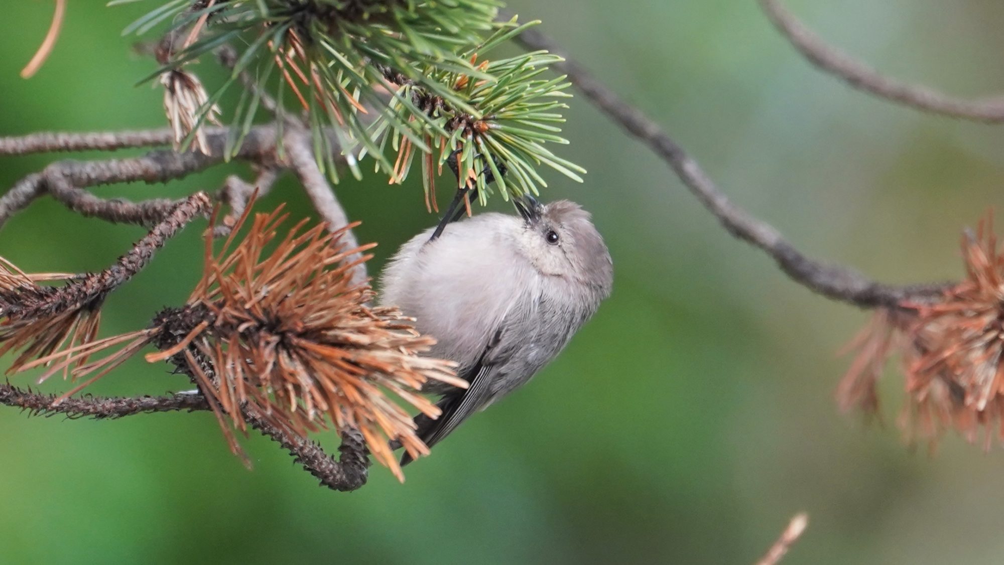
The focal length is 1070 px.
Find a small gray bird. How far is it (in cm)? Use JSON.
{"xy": [499, 297], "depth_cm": 29.6}
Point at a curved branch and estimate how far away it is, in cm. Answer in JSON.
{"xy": [721, 202], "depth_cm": 28.9}
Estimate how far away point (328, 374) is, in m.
0.178
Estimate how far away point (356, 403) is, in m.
0.178
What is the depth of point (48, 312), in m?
0.180
